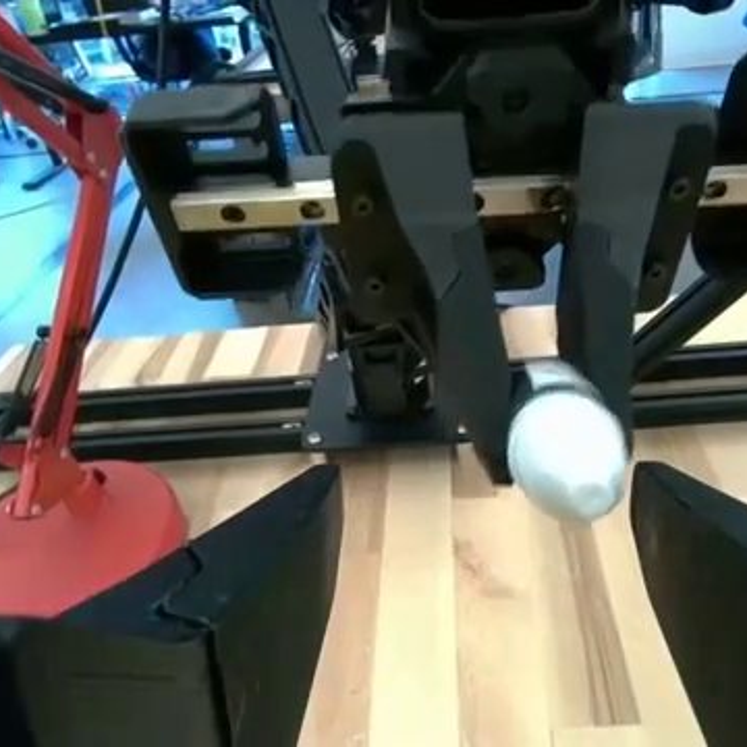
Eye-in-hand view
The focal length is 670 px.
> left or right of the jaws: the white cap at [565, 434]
Right, as far as I can tell.
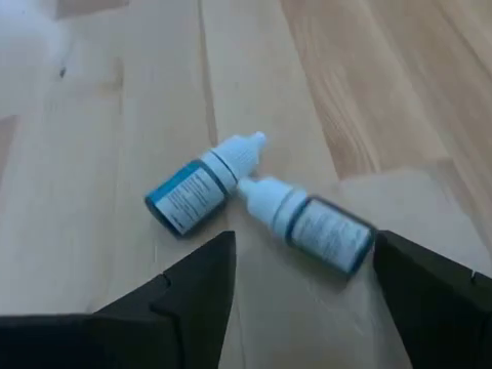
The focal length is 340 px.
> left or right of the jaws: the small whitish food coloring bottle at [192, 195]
Left, as far as I can tell.
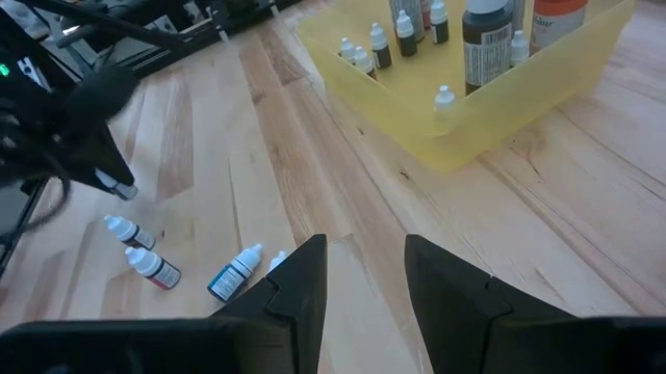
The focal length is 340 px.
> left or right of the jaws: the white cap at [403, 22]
Right, as far as I can tell.
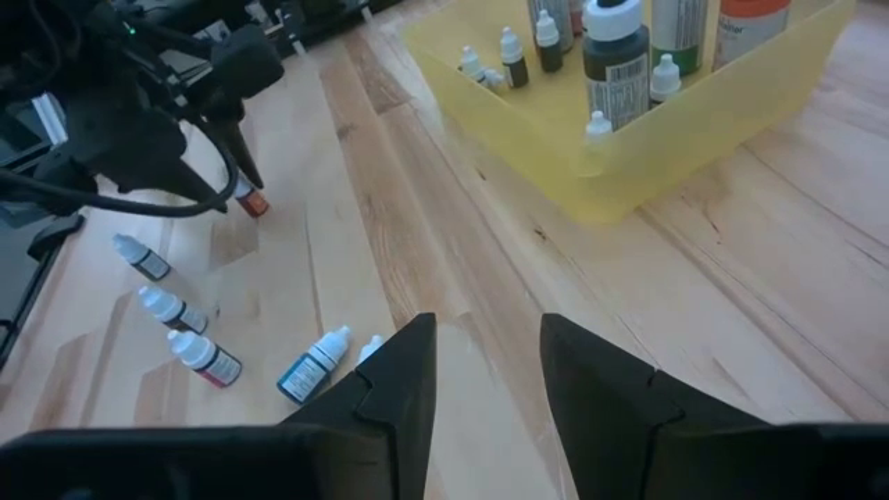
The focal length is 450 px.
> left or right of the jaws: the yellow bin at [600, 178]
Right, as far as I can tell.
